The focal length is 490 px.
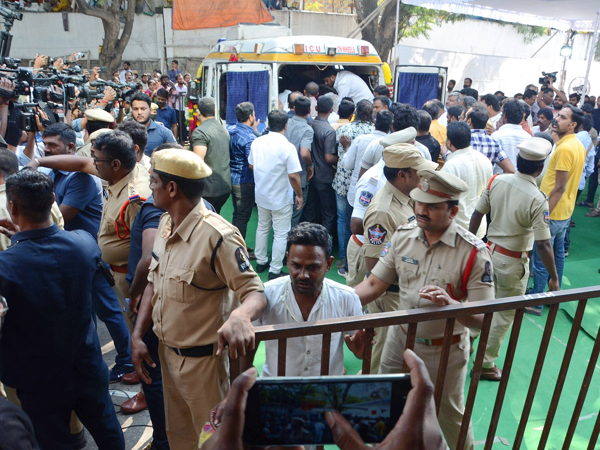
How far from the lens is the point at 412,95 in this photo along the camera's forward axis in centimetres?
871

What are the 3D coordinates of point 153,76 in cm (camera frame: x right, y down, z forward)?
(-555, -561, 1841)

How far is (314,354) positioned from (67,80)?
563 cm

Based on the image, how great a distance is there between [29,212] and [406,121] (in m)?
3.47

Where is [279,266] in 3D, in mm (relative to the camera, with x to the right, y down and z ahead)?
(-234, 465, 5480)

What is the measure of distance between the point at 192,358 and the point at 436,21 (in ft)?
62.0

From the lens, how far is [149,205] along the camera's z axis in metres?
2.81

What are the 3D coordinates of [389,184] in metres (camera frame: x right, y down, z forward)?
(0.60, -0.27, 3.29)

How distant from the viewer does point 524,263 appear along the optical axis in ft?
12.4

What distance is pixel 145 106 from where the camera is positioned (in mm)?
5562

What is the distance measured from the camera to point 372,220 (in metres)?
3.27

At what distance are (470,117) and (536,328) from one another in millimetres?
2343

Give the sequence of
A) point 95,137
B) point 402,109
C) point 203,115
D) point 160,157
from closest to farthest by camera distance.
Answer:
point 160,157 → point 95,137 → point 402,109 → point 203,115

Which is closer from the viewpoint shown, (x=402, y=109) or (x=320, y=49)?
(x=402, y=109)

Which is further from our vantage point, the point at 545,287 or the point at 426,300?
the point at 545,287

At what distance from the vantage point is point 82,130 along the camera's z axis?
6871mm

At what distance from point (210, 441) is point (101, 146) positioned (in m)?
2.42

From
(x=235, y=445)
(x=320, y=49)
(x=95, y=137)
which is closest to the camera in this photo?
(x=235, y=445)

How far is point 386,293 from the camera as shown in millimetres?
3262

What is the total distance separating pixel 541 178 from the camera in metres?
5.28

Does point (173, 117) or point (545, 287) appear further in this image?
point (173, 117)

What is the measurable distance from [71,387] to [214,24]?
17.0 metres

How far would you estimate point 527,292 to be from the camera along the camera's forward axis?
506cm
